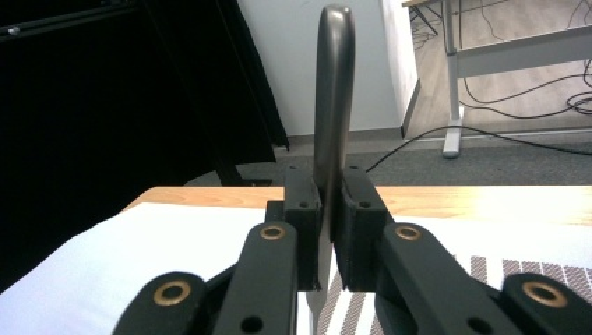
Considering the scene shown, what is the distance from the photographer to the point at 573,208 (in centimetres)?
28.9

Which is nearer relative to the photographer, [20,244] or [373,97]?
[20,244]

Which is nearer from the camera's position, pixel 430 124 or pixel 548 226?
pixel 548 226

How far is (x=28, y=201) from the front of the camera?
101.3 cm

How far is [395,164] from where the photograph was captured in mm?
1547

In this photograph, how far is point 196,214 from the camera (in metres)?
0.479

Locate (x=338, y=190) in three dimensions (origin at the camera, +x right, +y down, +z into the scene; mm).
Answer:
(13, 7, 90)

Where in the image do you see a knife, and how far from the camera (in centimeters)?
[333,105], 7.9 centimeters

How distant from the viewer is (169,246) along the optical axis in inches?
16.81

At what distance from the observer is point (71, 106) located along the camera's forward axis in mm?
1127

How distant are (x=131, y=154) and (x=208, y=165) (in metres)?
0.451

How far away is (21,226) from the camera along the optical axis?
99.6cm

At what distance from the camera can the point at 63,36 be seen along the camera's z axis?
1.096 m

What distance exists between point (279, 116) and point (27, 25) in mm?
1309

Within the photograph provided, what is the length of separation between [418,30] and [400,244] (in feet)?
13.624

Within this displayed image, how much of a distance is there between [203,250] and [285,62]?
160.1 cm

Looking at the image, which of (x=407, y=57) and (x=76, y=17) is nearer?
(x=76, y=17)

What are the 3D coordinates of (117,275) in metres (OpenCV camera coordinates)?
(-0.239, 0.146, 0.405)
